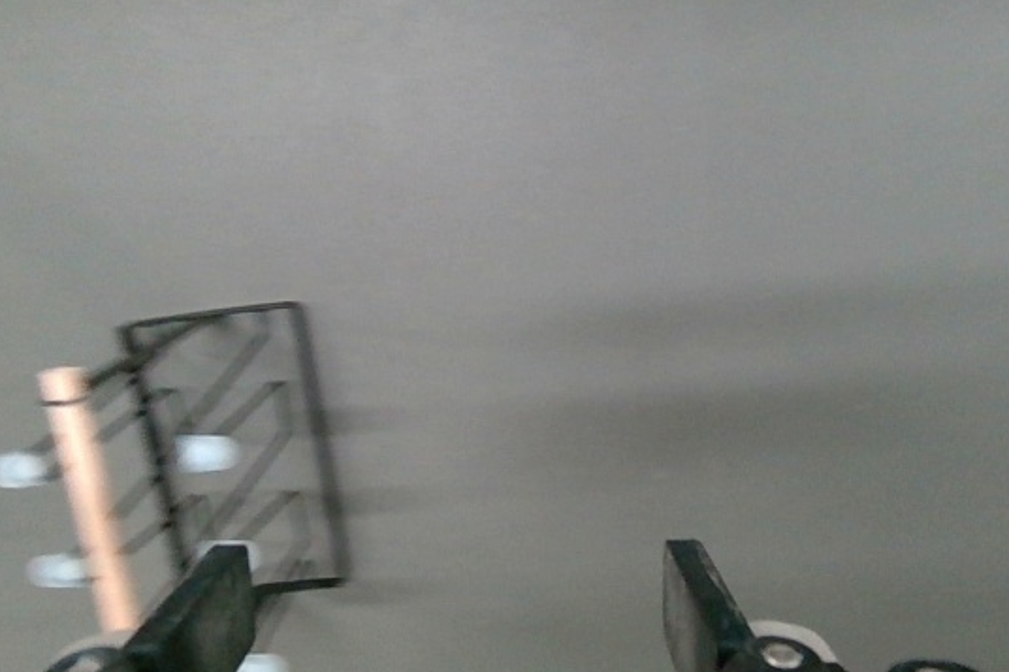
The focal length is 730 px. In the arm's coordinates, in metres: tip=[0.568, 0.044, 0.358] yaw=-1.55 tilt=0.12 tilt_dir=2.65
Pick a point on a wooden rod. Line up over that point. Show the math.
Wooden rod: at (63, 384)
Going straight down, the gripper lands at: (521, 308)
Offset right in the picture ~ -0.221 m
Offset up in the picture ~ -0.003 m
Picture right, in the arm's axes = (cos(yaw), sin(yaw)) = (cos(-1.55), sin(-1.55)) = (0.021, -1.000)
Picture up, in the arm's axes = (-sin(yaw), cos(yaw)) = (1.000, 0.021)
Move = offset right * picture right + offset up * picture up = -0.221 * (0.021, -1.000) + (-0.003) * (1.000, 0.021) = (-0.008, 0.221) m
New position = tip + move = (0.568, 0.044) + (-0.008, 0.221) = (0.560, 0.265) m
Length of the move = sqrt((-0.008)**2 + 0.221**2) = 0.221 m
Lined up before the move (within 0.02 m)? 0.221 >= 0.02, so no
